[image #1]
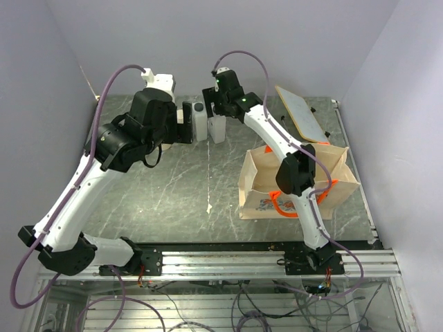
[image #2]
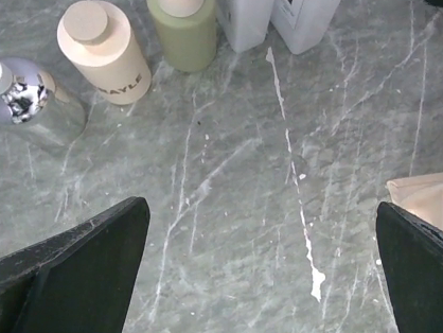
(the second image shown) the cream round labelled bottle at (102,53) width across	2.7 inches
